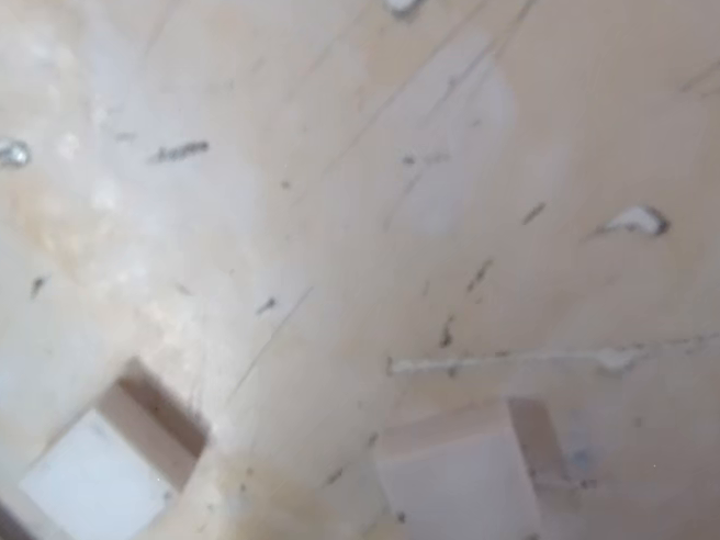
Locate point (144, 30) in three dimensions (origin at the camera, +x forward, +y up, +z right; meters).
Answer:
(0.085, 0.025, -0.024)

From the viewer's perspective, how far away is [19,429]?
4.11 inches

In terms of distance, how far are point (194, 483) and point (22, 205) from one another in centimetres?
4.2

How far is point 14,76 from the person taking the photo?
3.46 inches

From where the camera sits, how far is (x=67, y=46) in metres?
0.086

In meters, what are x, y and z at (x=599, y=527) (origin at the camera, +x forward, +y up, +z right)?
(0.100, -0.033, 0.033)

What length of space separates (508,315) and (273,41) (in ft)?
0.135

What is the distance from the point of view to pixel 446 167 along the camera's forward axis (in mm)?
86

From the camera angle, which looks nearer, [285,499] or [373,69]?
[373,69]

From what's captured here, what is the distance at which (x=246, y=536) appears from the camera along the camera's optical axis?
0.350ft

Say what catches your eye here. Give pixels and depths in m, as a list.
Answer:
- square white cap (103,498): 0.097 m

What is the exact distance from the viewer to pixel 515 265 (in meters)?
0.089

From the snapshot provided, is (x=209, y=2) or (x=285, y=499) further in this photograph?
(x=285, y=499)

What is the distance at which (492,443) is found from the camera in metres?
0.094

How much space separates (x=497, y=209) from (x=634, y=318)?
2.1cm

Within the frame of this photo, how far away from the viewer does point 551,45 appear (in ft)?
0.266

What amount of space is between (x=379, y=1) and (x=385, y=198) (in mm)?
20
